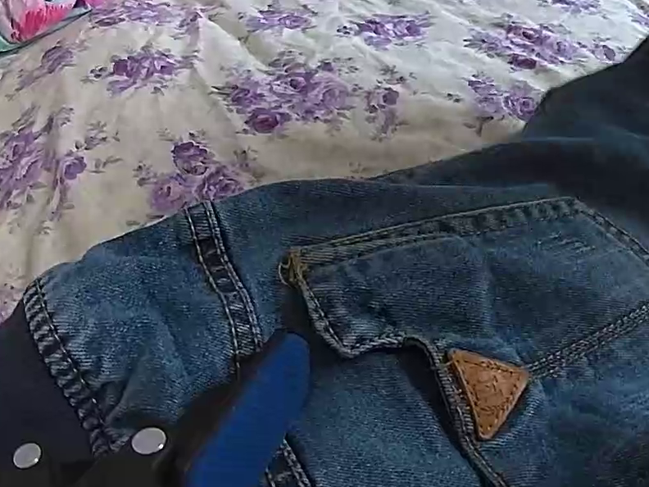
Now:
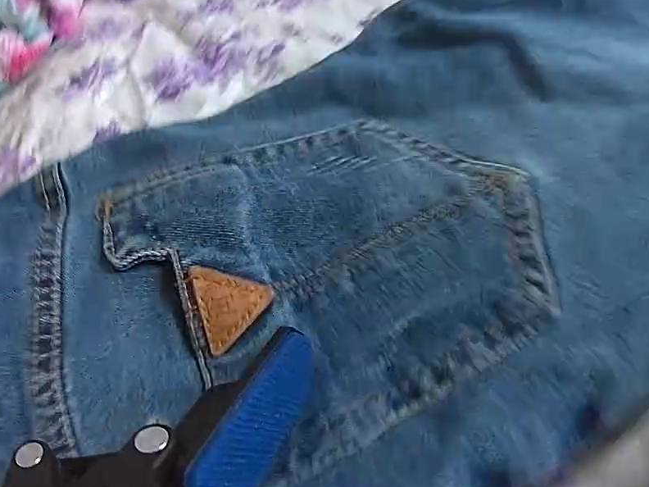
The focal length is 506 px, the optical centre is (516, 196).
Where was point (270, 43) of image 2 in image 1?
[376, 86]
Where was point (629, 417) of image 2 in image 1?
out of view
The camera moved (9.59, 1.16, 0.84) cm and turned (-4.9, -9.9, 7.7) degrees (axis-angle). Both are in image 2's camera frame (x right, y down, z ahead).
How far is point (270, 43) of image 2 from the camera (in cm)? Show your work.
Same point in image 1: (376, 86)
Lens distortion: too large to triangulate
Estimated depth ≈ 24.4 cm
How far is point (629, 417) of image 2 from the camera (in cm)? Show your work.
Same point in image 1: out of view, so can't triangulate
Estimated depth ≈ 11.1 cm
